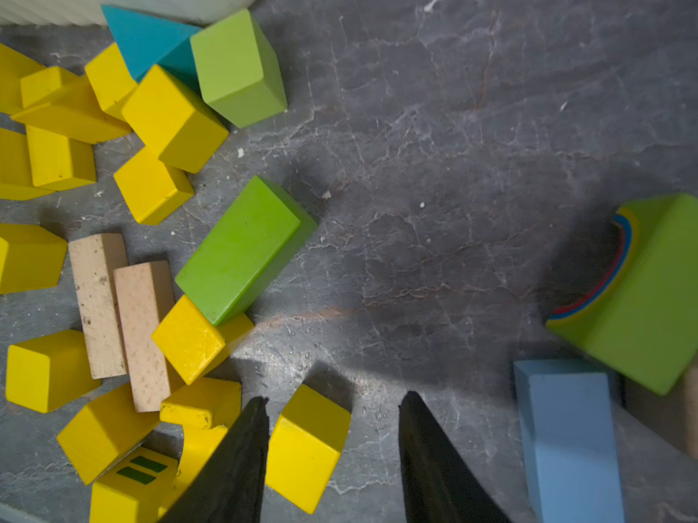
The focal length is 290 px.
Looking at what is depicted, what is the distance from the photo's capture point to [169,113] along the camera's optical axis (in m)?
0.13

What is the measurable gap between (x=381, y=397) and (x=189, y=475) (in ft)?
0.35

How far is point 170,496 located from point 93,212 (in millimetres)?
157

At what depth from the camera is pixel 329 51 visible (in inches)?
5.69

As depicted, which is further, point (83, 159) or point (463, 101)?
point (83, 159)

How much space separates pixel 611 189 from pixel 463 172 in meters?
0.06

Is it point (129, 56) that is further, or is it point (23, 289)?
point (23, 289)

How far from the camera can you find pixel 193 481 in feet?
0.20

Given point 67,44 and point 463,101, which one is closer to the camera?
point 463,101

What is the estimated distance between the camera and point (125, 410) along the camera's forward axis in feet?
0.51

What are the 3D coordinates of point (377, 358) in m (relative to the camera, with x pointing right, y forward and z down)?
(0.014, 0.150, 0.045)

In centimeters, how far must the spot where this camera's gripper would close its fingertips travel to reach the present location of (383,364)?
5.8

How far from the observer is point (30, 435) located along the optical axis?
0.613 feet

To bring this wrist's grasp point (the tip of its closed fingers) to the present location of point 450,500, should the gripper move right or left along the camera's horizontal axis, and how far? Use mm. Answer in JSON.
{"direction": "right", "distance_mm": 26}

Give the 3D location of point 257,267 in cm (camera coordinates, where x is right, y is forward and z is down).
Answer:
(-4.0, 12.5, 0.2)

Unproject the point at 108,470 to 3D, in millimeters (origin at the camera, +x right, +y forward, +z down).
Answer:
(-131, 153, 106)

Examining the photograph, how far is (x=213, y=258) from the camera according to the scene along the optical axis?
128 millimetres

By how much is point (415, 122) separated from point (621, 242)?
0.09 m

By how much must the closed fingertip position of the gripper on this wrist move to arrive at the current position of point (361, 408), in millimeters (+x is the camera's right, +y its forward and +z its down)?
(12, 56, 22)

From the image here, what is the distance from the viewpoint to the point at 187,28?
0.407 feet

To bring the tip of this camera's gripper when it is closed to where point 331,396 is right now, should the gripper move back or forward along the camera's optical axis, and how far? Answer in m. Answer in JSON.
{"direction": "forward", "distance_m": 0.058}

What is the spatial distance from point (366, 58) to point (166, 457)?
233 mm

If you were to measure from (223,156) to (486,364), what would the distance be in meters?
0.17

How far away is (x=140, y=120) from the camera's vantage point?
0.13m

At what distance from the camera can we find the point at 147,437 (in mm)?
172
